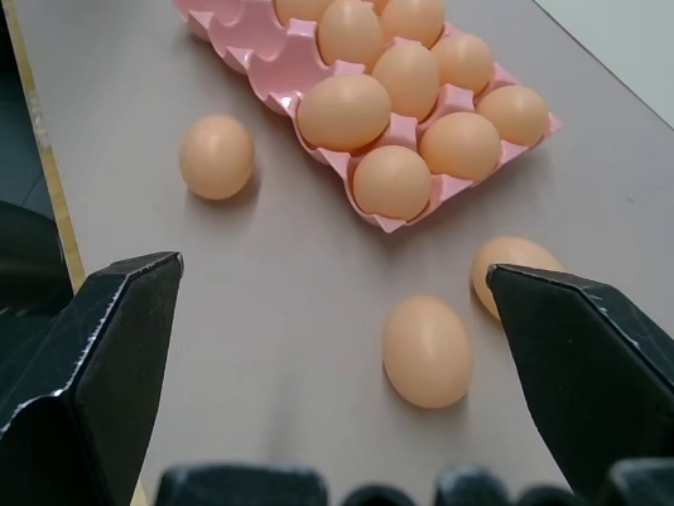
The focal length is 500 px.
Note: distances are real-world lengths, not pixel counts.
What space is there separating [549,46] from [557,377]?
36.4 centimetres

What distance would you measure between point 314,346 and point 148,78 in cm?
20.7

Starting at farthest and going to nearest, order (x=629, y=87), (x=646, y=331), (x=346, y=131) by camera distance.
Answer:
(x=629, y=87)
(x=346, y=131)
(x=646, y=331)

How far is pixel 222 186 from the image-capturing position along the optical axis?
0.804ft

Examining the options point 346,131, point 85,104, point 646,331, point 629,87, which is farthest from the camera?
point 629,87

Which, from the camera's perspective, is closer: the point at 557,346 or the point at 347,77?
the point at 557,346

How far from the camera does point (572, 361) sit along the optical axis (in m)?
0.078

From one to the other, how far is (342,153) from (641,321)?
0.196 meters

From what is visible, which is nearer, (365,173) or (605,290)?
(605,290)

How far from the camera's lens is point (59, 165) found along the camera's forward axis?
0.266 meters

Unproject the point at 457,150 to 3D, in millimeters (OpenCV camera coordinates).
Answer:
(60, -52, 254)

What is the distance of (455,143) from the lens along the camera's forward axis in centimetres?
25.5

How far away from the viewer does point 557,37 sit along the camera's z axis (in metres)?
0.384

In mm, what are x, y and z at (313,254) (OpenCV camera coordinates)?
(-12, 1, 254)

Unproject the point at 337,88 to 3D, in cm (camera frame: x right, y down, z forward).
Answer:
(0.0, -8.3, 25.1)

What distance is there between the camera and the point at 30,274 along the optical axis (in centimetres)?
43.7

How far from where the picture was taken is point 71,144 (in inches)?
10.81

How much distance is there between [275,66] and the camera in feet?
0.967

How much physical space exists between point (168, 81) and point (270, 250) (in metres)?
0.144

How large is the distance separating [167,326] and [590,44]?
0.405m

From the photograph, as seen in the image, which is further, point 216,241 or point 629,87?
point 629,87

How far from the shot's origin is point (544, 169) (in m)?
0.304

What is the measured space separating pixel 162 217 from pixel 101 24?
0.178 m
